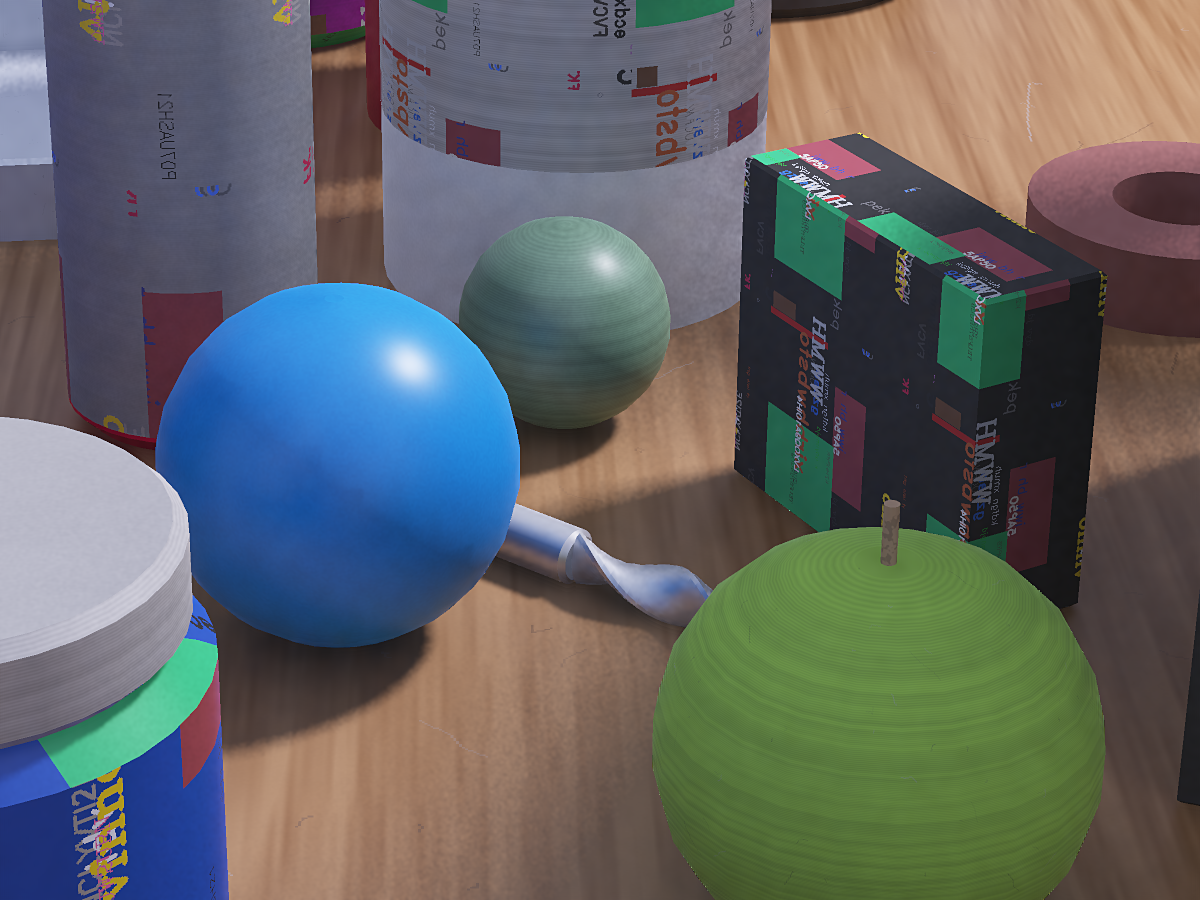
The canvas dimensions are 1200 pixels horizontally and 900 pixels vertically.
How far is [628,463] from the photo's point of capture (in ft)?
2.24

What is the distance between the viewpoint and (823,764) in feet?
1.62

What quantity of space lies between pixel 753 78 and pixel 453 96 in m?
0.07

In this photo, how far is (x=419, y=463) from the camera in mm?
580

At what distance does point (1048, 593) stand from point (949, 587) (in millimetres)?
125

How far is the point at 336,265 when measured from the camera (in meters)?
0.77

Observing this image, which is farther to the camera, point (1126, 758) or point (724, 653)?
point (1126, 758)

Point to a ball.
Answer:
(567, 320)

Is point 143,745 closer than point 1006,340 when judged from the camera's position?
Yes

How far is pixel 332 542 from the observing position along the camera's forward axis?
0.58 meters

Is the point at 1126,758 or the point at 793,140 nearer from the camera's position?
the point at 1126,758

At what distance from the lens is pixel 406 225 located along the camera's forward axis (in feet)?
2.45

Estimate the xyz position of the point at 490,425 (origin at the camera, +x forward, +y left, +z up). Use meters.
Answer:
(0.593, 0.020, 0.004)

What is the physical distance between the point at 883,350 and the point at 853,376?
0.01m

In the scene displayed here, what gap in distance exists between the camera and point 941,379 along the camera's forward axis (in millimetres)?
606

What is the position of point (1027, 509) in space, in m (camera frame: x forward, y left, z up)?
(0.615, -0.079, -0.011)

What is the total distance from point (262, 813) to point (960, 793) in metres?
0.13

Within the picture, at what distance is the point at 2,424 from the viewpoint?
0.45 m
